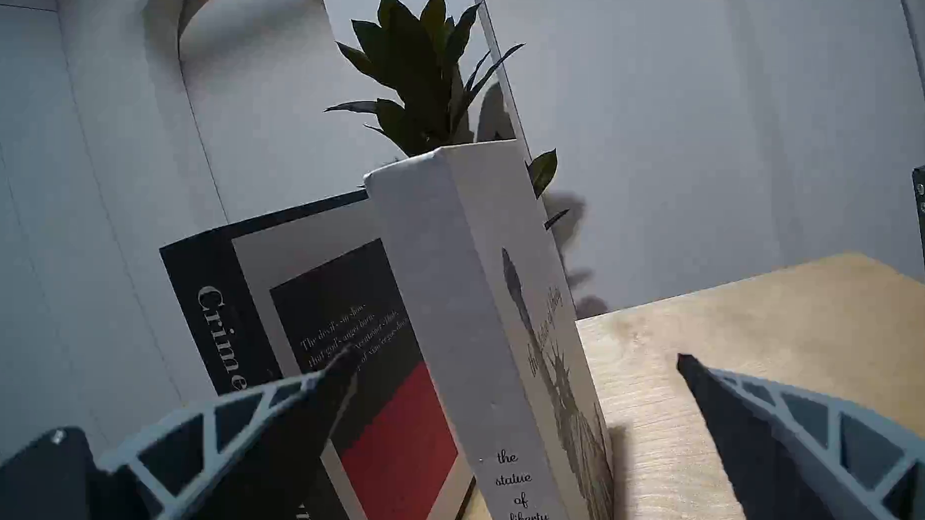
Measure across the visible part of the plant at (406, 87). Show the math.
Physical size: about 36.4 cm
Edge pixels: (382, 133), (446, 14)
Size in the image = sqrt((446 - 382)^2 + (133 - 14)^2) = 135 px
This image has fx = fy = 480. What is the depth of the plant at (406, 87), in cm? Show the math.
Distance from the camera = focal length * physical size / size in the image = 480 * 36.4 / 135 = 129.4 cm
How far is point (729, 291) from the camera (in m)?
0.651
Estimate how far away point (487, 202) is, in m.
0.239
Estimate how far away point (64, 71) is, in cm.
164.2
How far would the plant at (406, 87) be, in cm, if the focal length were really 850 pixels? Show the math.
Distance from the camera = focal length * physical size / size in the image = 850 * 36.4 / 135 = 229.2 cm
